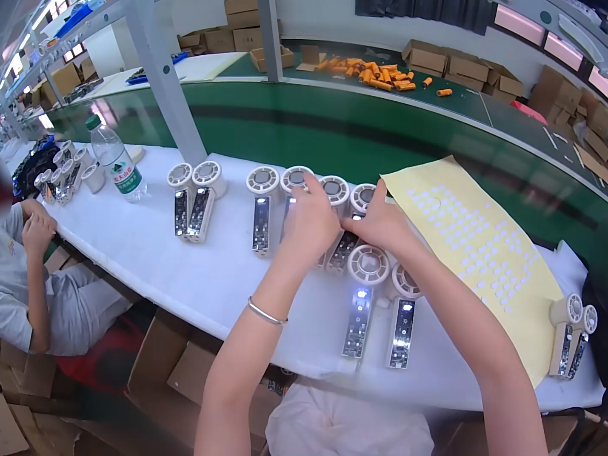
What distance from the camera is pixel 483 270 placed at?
14.76 inches

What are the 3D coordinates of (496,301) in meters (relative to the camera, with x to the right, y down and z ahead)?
(0.326, 0.122, 0.340)

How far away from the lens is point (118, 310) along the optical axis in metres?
0.745

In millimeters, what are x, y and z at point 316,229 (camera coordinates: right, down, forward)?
(13, 2, 291)

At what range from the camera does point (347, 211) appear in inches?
16.66

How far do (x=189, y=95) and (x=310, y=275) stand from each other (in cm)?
94.6

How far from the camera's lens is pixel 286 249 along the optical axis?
28.4 cm

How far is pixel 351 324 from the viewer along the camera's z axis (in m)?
0.311

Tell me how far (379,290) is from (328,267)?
0.085m

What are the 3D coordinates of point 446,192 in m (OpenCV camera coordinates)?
(0.288, -0.074, 0.470)

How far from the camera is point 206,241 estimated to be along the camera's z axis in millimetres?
429

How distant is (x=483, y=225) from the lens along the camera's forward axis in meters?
0.420

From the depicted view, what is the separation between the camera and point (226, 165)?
0.529 meters

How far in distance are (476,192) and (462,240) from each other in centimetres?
14.9

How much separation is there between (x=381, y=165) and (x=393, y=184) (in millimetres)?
284

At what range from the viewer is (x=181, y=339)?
0.879 meters
